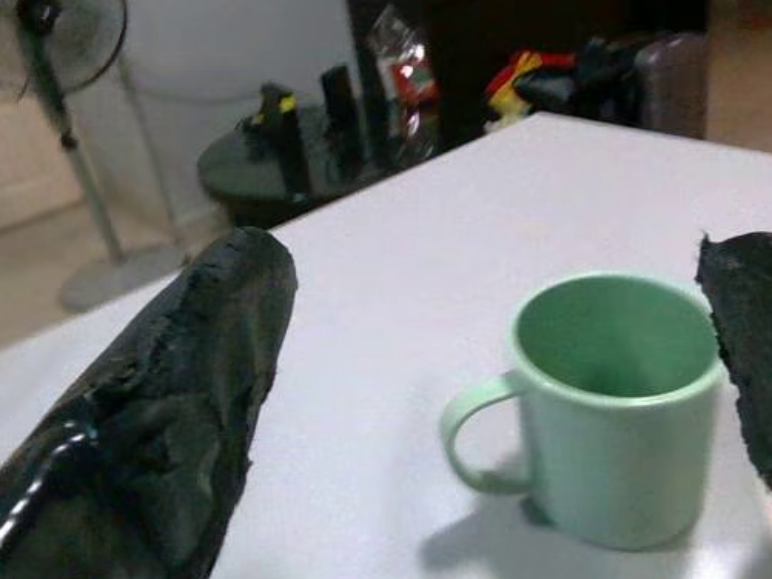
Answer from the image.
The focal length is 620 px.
- will need to grip the green mug, how wide is it
Give it in meters.
- 0.091 m.
